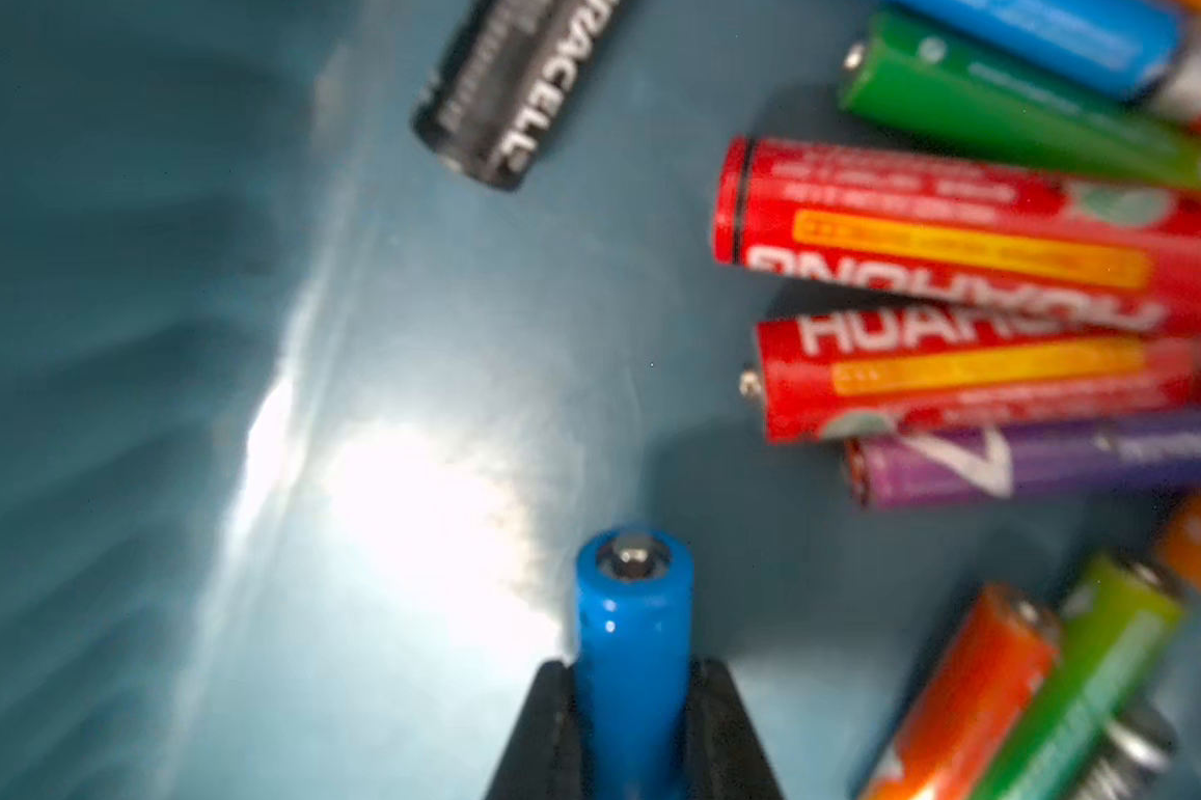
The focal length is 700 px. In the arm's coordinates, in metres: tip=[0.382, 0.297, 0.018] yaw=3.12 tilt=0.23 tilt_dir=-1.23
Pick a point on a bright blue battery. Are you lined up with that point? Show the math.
Bright blue battery: at (634, 597)
Going straight down, the gripper lands at: (615, 702)
Offset right in the image ≈ 0.003 m
Offset up in the image ≈ 0.023 m
Image right, in the arm's axes = (cos(yaw), sin(yaw)) = (cos(3.12), sin(3.12)) = (-1.000, 0.022)
Image up, in the arm's axes = (-sin(yaw), cos(yaw)) = (-0.022, -1.000)
Move = offset right * image right + offset up * image up = 0.003 * (-1.000, 0.022) + 0.023 * (-0.022, -1.000) = (-0.004, -0.023) m
Target = tip + move = (0.382, 0.297) + (-0.004, -0.023) = (0.378, 0.274) m
Length of the move = sqrt((-0.004)^2 + (-0.023)^2) = 0.023 m
Lined up (within 0.02 m)? 0.023 >= 0.02, so no
